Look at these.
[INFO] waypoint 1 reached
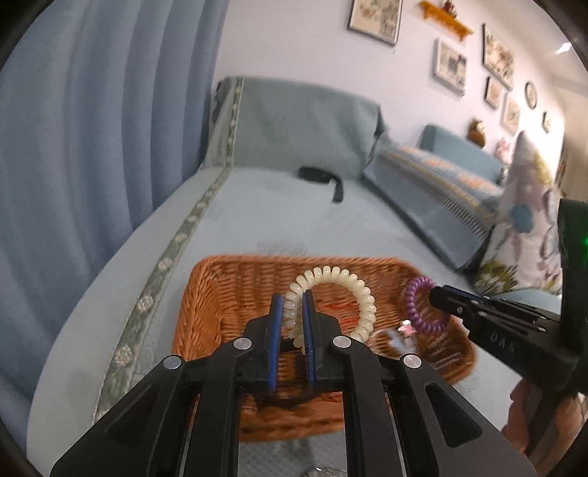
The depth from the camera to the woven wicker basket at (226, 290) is 25.4 cm.
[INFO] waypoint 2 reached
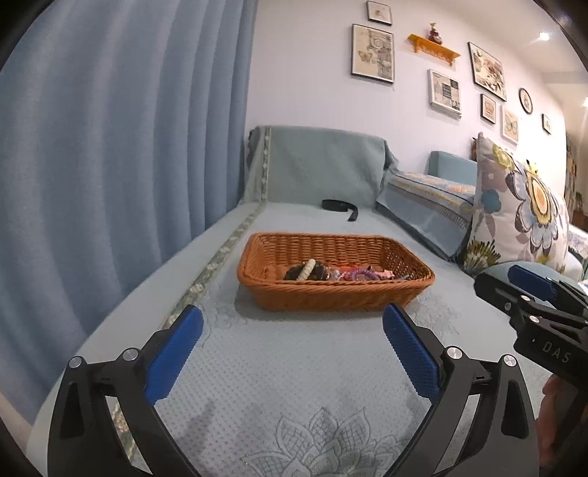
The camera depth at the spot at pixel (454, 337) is 24.4 cm.
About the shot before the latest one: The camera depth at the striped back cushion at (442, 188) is 57.1 cm.
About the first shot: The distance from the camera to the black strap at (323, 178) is 91.9 cm.
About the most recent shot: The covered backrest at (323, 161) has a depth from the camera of 120.2 cm.
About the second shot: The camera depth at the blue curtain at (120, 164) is 36.0 cm.
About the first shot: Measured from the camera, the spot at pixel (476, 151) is 108.5 cm away.
